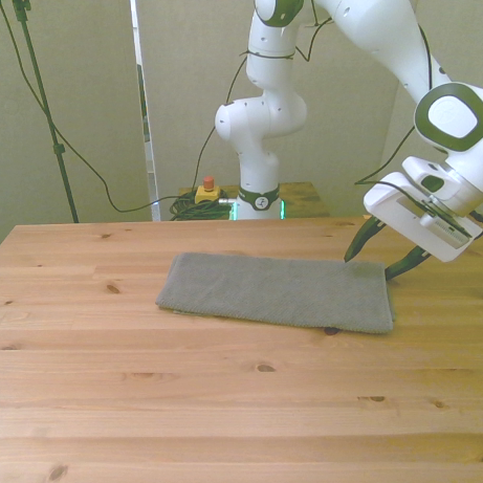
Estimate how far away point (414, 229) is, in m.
0.686
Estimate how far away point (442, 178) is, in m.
0.620
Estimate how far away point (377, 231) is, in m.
0.700
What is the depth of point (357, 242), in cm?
72.2
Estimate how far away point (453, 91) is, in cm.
60.4
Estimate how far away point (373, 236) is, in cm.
70.6
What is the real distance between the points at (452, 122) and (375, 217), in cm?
17.5
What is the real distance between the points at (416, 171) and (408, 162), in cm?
3.2
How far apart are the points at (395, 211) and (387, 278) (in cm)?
14.4
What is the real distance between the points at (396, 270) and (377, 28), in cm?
41.1
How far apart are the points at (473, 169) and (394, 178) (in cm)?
10.5
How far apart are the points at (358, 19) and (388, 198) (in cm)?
30.1
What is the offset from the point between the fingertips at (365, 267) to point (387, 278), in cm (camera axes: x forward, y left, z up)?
-0.4, -3.9, -1.9
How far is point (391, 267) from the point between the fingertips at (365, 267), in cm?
4.8
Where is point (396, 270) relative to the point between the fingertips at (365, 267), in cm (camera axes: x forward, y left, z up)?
-1.4, -5.1, -0.5
